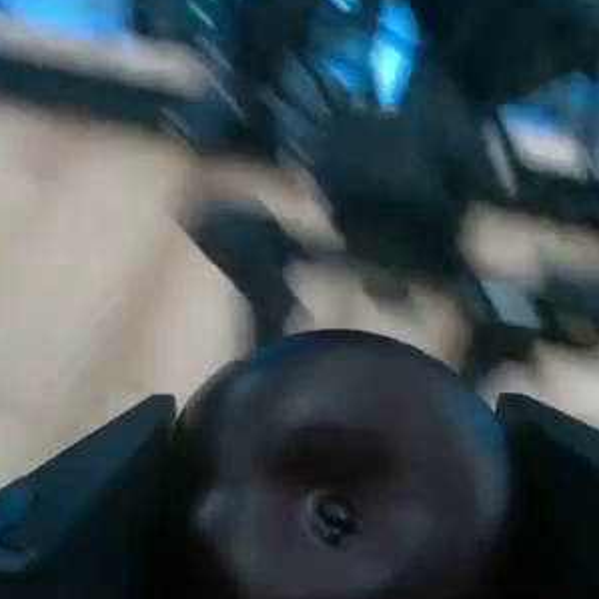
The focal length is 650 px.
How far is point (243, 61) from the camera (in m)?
0.531
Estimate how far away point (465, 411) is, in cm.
9.0
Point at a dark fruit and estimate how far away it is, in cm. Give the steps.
Location: (337, 547)
Edges: (171, 497), (517, 497)
Size in the image = 517 − 171 = 346 px
True size ≈ 4.6 cm
Distance from the camera = focal length × true size ÷ size in the image = 650 × 4.6 ÷ 346 = 8.6 cm
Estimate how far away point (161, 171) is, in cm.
54.9
